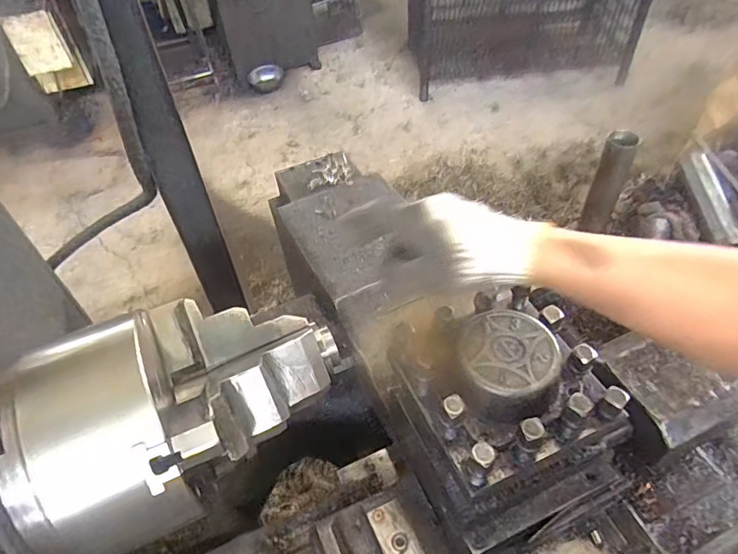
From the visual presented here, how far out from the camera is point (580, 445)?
18.35 inches

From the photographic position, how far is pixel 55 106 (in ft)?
8.05

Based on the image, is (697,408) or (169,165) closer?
(697,408)

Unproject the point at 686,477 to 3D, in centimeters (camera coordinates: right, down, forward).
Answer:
(34.4, 21.6, 55.1)

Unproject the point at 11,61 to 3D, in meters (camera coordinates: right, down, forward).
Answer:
(-1.576, -0.949, 2.252)

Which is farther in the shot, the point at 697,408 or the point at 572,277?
the point at 697,408

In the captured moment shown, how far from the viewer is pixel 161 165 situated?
935 millimetres

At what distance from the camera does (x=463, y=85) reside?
8.246ft

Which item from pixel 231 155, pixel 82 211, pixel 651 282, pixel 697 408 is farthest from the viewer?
pixel 231 155

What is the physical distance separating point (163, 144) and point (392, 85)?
1992mm

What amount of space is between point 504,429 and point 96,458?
32.2 cm

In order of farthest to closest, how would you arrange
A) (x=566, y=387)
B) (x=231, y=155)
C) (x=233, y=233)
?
(x=231, y=155) → (x=233, y=233) → (x=566, y=387)

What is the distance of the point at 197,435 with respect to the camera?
0.41 meters

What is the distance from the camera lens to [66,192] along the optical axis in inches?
88.78

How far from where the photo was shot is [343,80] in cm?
276.3

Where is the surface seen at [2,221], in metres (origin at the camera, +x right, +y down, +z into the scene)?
(-0.526, -0.079, 0.733)

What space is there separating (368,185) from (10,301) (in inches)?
20.50

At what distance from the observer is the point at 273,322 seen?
0.51 m

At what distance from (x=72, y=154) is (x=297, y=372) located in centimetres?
233.8

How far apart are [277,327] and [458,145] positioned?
204.6 centimetres

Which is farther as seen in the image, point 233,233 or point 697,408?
point 233,233

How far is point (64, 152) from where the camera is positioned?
2.33 m

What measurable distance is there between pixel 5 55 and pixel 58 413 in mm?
2524
